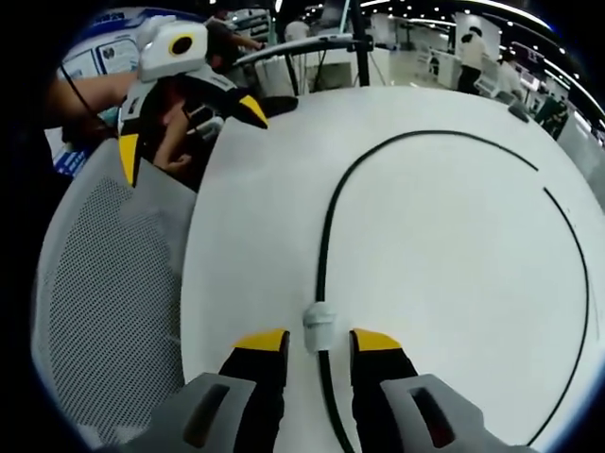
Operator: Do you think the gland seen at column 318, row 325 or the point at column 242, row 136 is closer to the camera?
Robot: gland seen at column 318, row 325
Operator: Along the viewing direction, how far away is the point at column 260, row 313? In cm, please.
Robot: 14.4
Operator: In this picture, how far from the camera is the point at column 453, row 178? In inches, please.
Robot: 7.4
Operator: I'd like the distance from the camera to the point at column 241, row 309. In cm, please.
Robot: 14.8
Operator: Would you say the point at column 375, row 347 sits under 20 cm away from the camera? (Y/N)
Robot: Y
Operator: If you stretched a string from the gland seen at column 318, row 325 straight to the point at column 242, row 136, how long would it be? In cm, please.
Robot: 33.2
